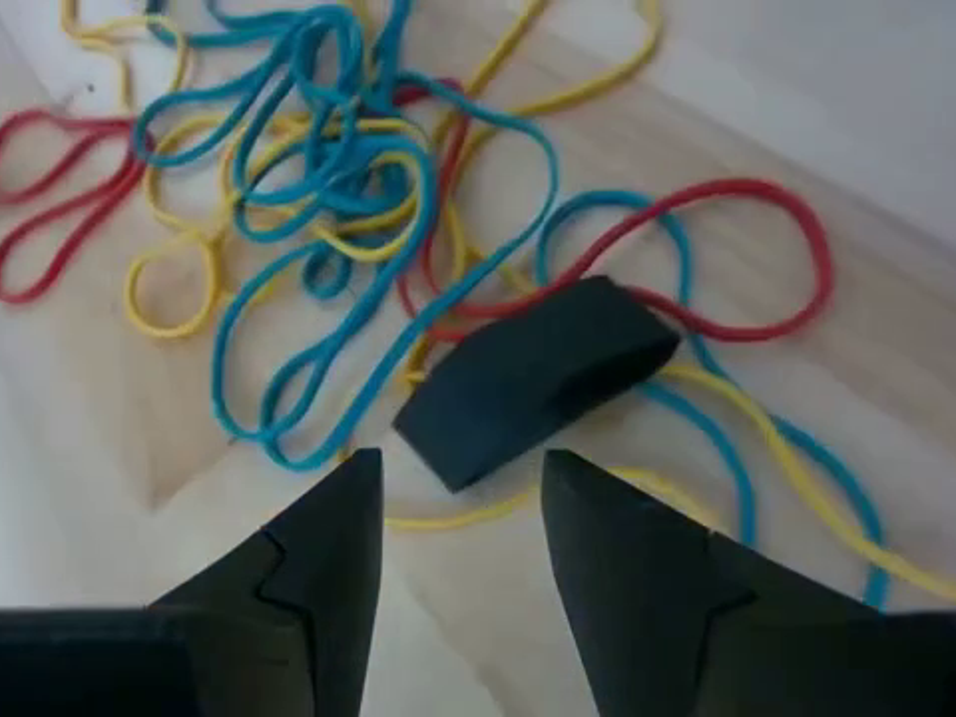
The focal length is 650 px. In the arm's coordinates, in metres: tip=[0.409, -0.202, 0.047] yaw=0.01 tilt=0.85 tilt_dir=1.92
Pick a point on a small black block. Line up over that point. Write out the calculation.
Small black block: pixel (540, 375)
Going straight down, the gripper lands at: (500, 509)
Offset right in the image ≈ 0.014 m
Offset up in the image ≈ 0.018 m
Image right, in the arm's axes = (cos(yaw), sin(yaw)) = (cos(0.01), sin(0.01)) = (1.000, 0.010)
Image up, in the arm's axes = (-sin(yaw), cos(yaw)) = (-0.010, 1.000)
Move = offset right × image right + offset up × image up = 0.014 × (1.000, 0.010) + 0.018 × (-0.010, 1.000) = (0.014, 0.018) m
Goal = tip + move = (0.409, -0.202) + (0.014, 0.018) = (0.423, -0.184) m
Distance to move = √(0.014² + 0.018²) = 0.023 m
Lined up before the move (within 0.02 m)? 0.023 ≥ 0.02, so no
